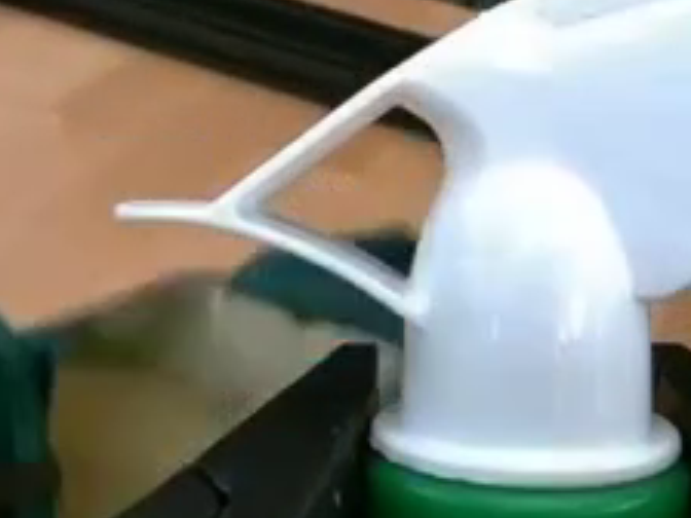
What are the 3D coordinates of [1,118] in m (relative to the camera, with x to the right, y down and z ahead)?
(-0.152, -0.063, 0.451)

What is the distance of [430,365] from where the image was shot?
8.8 centimetres

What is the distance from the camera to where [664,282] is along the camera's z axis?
0.091 meters

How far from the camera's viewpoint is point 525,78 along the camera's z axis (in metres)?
0.091

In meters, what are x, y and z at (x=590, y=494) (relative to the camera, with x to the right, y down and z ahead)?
(0.020, 0.019, 0.081)

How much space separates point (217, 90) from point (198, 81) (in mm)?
14

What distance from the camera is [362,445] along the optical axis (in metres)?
0.093

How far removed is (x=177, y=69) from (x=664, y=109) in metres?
0.442

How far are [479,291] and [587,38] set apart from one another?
0.087 ft

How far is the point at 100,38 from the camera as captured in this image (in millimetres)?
529

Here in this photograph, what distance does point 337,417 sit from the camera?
0.087m

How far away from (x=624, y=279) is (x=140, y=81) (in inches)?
17.11

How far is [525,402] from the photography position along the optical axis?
0.084 meters

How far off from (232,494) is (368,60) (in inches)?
18.09

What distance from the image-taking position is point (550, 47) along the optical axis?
92 millimetres

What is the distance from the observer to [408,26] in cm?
58.7

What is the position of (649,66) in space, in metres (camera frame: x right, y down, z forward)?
(0.029, -0.018, 0.091)

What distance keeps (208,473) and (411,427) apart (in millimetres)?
20
